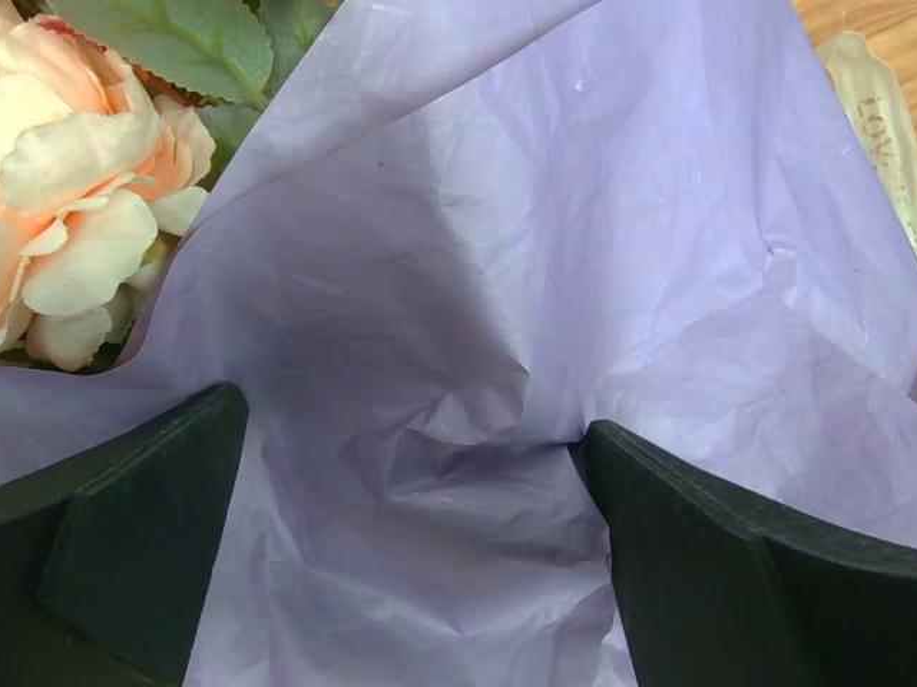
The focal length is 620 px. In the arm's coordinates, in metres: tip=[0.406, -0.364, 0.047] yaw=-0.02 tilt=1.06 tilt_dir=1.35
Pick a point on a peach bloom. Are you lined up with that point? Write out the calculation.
Peach bloom: at (22, 171)
Spot straight below the gripper: (403, 426)
Gap right in the image ≈ -0.076 m
Gap up in the image ≈ 0.035 m
Image right, in the arm's axes = (cos(yaw), sin(yaw)) = (cos(-0.02), sin(-0.02)) = (1.000, -0.020)
Image up, in the arm's axes = (-sin(yaw), cos(yaw)) = (0.020, 1.000)
Move = gap right × image right + gap up × image up = -0.076 × (1.000, -0.020) + 0.035 × (0.020, 1.000) = (-0.075, 0.037) m
Goal = tip + move = (0.406, -0.364) + (-0.075, 0.037) = (0.331, -0.327) m
Length of the move = √((-0.075)² + 0.037²) = 0.084 m
Lined up (within 0.02 m)? 0.084 ≥ 0.02, so no
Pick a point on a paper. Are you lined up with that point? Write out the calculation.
Paper: at (549, 229)
Spot straight below the gripper: (403, 426)
Gap right in the image ≈ 0.015 m
Gap up in the image ≈ 0.037 m
Image right, in the arm's axes = (cos(yaw), sin(yaw)) = (cos(-0.02), sin(-0.02)) = (1.000, -0.020)
Image up, in the arm's axes = (-sin(yaw), cos(yaw)) = (0.020, 1.000)
Move = gap right × image right + gap up × image up = 0.015 × (1.000, -0.020) + 0.037 × (0.020, 1.000) = (0.016, 0.037) m
Goal = tip + move = (0.406, -0.364) + (0.016, 0.037) = (0.422, -0.327) m
Length of the move = √(0.016² + 0.037²) = 0.040 m
Lined up (within 0.02 m)? 0.040 ≥ 0.02, so no
